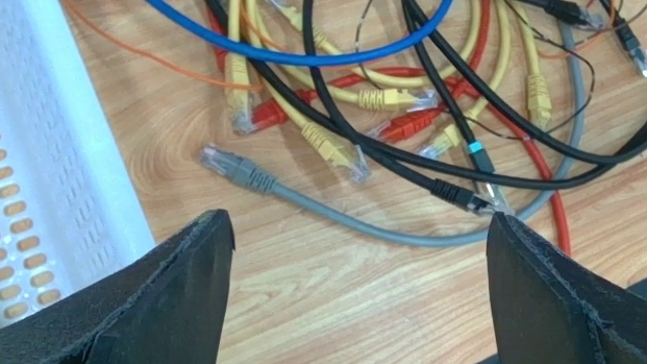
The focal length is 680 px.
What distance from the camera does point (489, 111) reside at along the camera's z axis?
0.418m

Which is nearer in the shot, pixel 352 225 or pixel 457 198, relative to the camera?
pixel 457 198

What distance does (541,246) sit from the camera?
0.119 meters

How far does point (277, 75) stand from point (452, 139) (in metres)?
0.110

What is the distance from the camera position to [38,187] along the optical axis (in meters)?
0.349

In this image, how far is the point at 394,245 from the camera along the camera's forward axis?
0.391 m

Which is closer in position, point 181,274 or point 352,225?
point 181,274

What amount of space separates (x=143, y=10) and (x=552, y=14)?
0.251 m

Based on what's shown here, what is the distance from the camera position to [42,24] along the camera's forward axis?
26.7cm

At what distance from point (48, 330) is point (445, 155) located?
34.2 centimetres

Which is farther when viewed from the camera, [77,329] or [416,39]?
[416,39]

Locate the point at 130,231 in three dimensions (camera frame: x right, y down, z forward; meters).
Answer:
(-0.072, 0.018, 0.260)

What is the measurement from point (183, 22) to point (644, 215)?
310 mm

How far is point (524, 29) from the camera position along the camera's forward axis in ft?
1.407

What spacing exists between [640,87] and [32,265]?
389 millimetres

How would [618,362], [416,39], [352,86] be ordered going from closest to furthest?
[618,362], [416,39], [352,86]

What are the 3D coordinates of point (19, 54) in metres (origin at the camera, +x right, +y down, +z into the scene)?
(-0.132, -0.056, 0.300)

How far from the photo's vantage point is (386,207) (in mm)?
394

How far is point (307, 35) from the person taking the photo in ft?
1.243

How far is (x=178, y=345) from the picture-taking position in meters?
0.108

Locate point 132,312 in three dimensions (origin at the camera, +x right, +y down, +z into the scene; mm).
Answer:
(-25, 17, 91)

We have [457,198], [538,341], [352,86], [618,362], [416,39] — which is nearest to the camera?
[618,362]

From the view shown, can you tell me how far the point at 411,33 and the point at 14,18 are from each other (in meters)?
0.213
